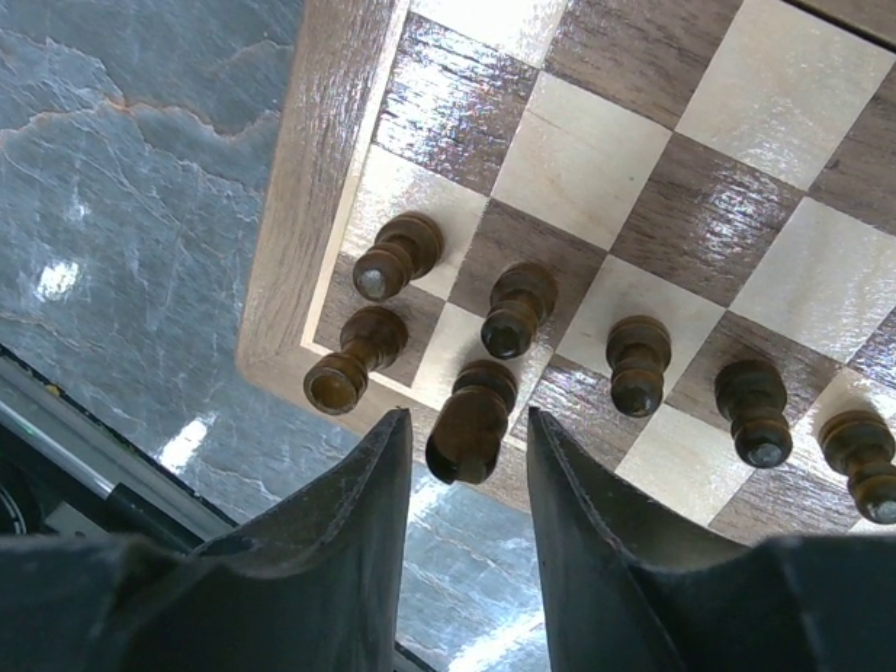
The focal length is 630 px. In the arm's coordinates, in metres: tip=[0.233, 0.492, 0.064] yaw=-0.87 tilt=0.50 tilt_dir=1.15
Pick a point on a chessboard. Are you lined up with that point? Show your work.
Chessboard: pixel (789, 174)
Going straight down, the gripper lands at: (467, 423)
Gap right in the picture ≈ 0.065 m
Gap up in the picture ≈ 0.058 m
Picture right, in the arm's axes = (cos(yaw), sin(yaw)) = (cos(-0.87), sin(-0.87)) = (0.645, -0.764)
Picture up, in the arm's axes = (-sin(yaw), cos(yaw)) = (0.764, 0.645)
Move = gap right × picture right + gap up × picture up = 0.065 × (0.645, -0.764) + 0.058 × (0.764, 0.645) = (0.086, -0.012) m
Goal = tip + move = (0.233, 0.492) + (0.086, -0.012) = (0.319, 0.480) m
Length of the move = √(0.086² + (-0.012)²) = 0.087 m
Lined up (within 0.02 m)? 0.087 ≥ 0.02, so no
